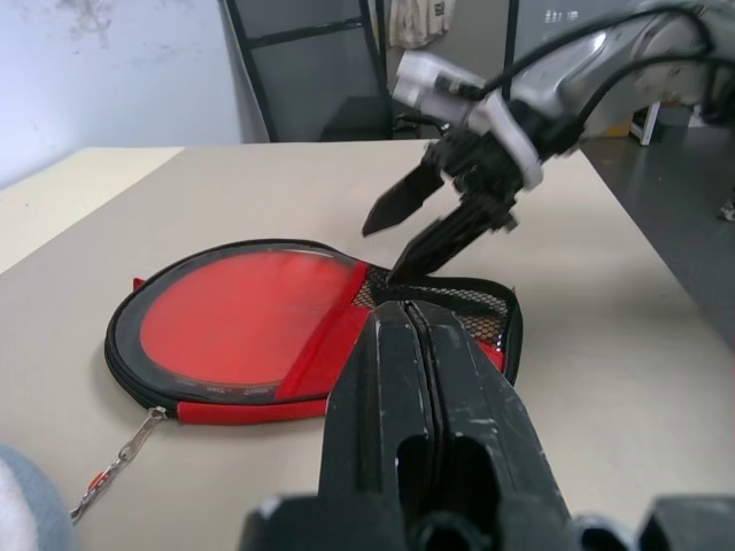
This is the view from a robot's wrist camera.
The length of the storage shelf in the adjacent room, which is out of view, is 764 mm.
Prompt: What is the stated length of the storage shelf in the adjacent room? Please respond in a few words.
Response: 764 mm

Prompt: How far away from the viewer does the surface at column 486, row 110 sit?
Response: The camera sees the surface at column 486, row 110 at a depth of 25.2 centimeters.

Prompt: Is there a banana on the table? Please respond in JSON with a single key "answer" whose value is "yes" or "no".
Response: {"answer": "no"}

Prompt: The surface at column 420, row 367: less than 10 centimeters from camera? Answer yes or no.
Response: yes

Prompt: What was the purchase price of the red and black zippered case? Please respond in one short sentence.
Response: The price of the case cannot be determined from the photo.

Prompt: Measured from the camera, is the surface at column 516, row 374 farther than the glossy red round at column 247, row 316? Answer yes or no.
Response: no

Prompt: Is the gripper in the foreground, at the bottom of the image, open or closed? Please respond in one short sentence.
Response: The gripper in the foreground is closed.

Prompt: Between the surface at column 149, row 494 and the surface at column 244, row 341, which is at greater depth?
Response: Depth comparison of the surface at column 149, row 494 and the surface at column 244, row 341: the farther is the surface at column 244, row 341.

